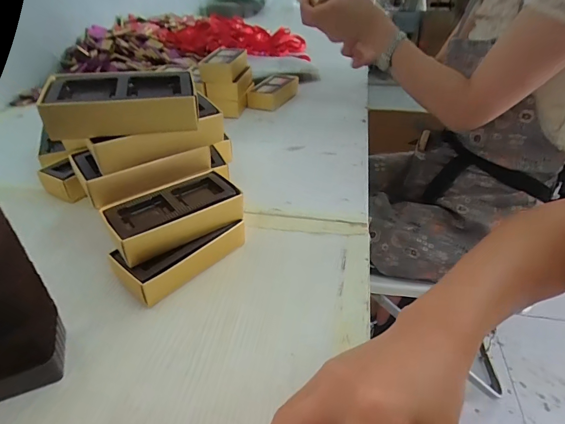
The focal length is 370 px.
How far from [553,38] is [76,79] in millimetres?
606

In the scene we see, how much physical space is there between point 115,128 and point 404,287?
624 millimetres

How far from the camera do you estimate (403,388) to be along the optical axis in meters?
0.180

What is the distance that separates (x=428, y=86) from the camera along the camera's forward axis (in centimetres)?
58.5

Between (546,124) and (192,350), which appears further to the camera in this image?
(546,124)

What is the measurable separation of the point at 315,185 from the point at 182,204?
8.40 inches

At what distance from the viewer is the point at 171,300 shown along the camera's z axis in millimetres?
326

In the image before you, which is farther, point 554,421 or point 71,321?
point 554,421

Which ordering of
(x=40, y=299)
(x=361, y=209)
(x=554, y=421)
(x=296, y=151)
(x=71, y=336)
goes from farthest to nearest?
(x=554, y=421), (x=296, y=151), (x=361, y=209), (x=71, y=336), (x=40, y=299)

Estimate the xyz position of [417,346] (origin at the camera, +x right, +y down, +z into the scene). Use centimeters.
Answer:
(7.5, 7.5, 20.5)

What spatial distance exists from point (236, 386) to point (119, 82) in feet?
0.847

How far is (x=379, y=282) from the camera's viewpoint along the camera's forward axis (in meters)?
0.749

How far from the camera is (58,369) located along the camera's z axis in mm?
274

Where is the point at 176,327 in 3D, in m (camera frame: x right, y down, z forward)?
(-0.087, 0.094, 0.302)

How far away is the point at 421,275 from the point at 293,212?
413mm

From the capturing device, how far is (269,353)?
0.281m

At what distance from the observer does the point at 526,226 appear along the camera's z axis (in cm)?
30.8

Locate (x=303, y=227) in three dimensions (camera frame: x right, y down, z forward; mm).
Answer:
(23, 17, 403)

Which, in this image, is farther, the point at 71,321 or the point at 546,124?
the point at 546,124

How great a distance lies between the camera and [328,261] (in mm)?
362

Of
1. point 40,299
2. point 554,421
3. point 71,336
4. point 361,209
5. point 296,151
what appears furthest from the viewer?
point 554,421

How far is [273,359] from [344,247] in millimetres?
143

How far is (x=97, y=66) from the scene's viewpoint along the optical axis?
0.840 metres
